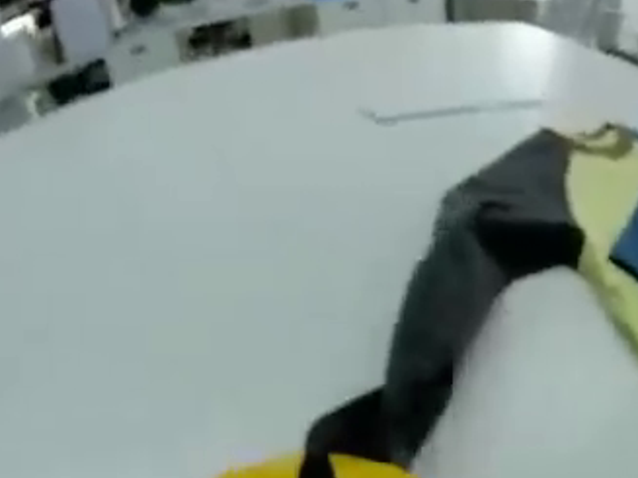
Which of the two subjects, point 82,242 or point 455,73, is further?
point 455,73

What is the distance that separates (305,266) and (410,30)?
2.824 feet

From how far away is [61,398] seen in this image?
0.204m

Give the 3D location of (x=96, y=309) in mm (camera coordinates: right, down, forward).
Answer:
(-159, 47, 263)

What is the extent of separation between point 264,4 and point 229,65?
1473mm

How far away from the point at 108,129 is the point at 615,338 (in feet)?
2.291

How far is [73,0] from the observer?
1583 millimetres

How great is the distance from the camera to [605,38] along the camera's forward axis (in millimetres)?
2476

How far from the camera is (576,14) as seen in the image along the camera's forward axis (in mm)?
1955

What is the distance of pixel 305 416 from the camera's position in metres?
0.185

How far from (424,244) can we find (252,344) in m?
0.131

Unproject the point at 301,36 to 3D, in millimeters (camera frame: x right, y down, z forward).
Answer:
(-113, -1379, 2574)

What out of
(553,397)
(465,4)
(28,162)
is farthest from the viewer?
(465,4)

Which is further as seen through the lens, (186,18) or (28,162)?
(186,18)

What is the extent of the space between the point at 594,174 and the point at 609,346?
0.204 meters

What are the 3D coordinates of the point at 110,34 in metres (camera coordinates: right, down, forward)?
(-1.085, -1.114, 1.805)

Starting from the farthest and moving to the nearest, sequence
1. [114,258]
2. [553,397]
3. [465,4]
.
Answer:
[465,4] → [114,258] → [553,397]

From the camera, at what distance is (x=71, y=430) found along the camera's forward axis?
0.609 feet

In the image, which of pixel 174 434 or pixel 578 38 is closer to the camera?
pixel 174 434

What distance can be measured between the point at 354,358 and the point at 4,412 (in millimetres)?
230

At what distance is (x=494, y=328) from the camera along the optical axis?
0.210 m

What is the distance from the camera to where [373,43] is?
0.797 meters

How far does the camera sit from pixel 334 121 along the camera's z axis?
46.4 cm
